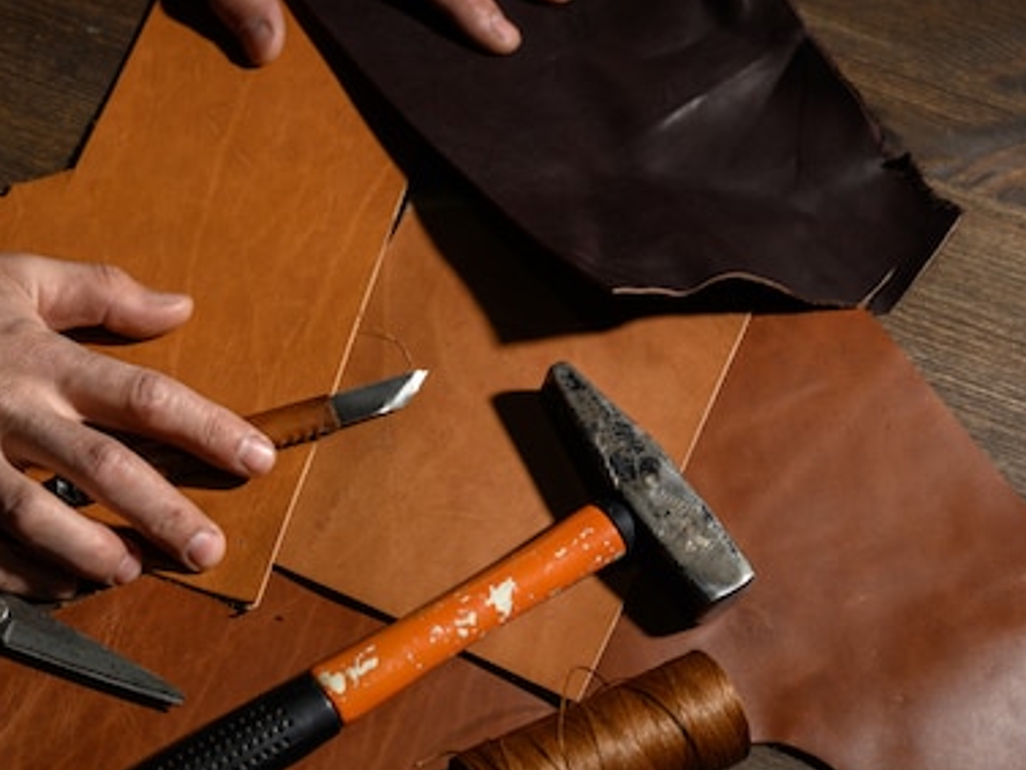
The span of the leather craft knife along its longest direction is 15 centimetres.
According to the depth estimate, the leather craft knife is 82 centimetres from the camera.
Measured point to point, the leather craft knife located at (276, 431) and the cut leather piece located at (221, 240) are 9 centimetres apart.
